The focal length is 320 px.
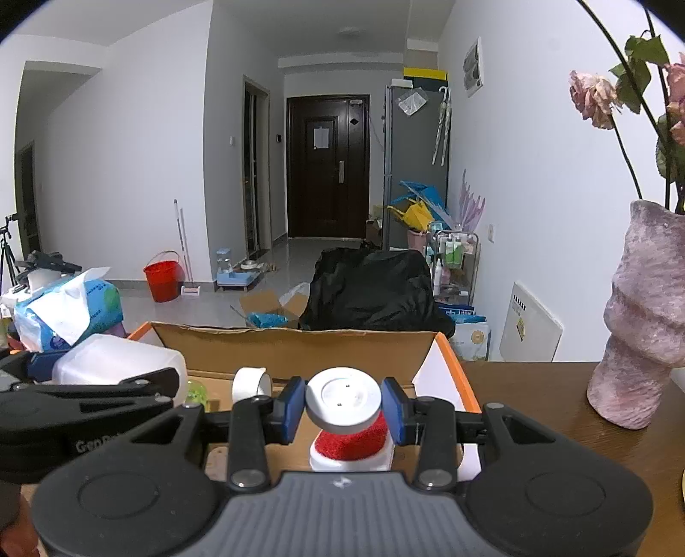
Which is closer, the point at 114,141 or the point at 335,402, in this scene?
the point at 335,402

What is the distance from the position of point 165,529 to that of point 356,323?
1278 mm

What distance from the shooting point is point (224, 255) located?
2.664m

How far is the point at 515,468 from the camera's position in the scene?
5.4cm

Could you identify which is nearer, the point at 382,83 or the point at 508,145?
the point at 508,145

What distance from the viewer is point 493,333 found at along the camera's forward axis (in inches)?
56.23

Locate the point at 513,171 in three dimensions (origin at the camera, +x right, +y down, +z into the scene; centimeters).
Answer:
(74.8, -60.8, 116.4)

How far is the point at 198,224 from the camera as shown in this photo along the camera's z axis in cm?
241.1

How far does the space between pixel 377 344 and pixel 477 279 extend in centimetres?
158.8

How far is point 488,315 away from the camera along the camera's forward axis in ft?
4.983

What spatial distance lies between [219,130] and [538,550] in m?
3.077

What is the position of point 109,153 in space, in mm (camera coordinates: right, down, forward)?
(-2244, -1496, 2159)

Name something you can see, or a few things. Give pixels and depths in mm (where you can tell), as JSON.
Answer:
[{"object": "white tape roll", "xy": [251, 382], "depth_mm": 282}, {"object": "red bucket", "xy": [162, 281], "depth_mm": 2388}, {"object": "black bag", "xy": [373, 291], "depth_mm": 1348}, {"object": "pink vase", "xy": [642, 317]}, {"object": "box", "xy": [300, 347], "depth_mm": 329}, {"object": "wooden table", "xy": [535, 403], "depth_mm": 306}]

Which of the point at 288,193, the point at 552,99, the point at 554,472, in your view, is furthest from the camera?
the point at 288,193

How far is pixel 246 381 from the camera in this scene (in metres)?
0.283

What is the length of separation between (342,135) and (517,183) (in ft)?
11.444

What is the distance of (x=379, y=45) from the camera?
2.940 meters

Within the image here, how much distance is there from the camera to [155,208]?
7.736 feet
